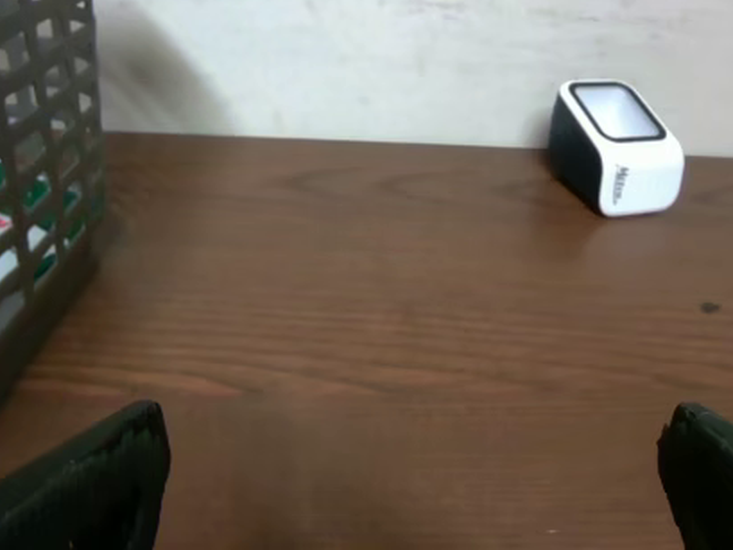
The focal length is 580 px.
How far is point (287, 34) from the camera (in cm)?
54.6
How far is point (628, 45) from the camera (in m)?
0.580
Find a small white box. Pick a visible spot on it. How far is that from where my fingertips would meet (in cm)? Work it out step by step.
Where the fingertips would meet: at (405, 434), depth: about 9.5 cm
Small white box: at (615, 149), depth: about 48.1 cm
Ahead = object depth - fingertip depth = 48.1 - 9.5 = 38.6 cm
Right of the fingertips: about 17.0 cm
Down from the fingertips: about -9.9 cm
Distance = sqrt(ahead^2 + right^2 + down^2) = sqrt(38.6^2 + 17.0^2 + (-9.9)^2) = 43.3 cm
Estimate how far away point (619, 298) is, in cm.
40.9
